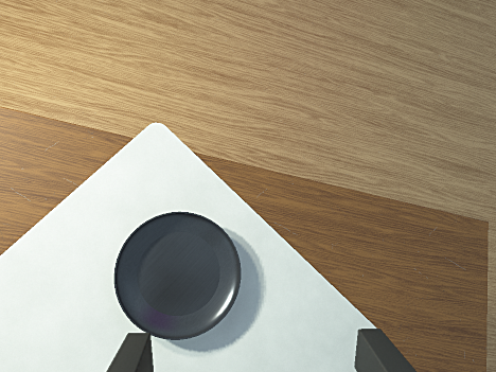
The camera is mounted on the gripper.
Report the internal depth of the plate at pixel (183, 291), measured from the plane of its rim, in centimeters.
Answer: 1.5 centimeters.
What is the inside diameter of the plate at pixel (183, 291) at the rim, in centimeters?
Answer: 14.7 centimeters.
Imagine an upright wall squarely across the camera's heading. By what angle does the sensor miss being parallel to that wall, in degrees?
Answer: 71 deg.
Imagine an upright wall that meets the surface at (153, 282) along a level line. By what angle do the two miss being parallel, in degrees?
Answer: 90 deg.
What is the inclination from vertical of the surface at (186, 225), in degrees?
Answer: 65 deg.
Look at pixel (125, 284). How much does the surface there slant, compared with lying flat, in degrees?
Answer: 30 deg.
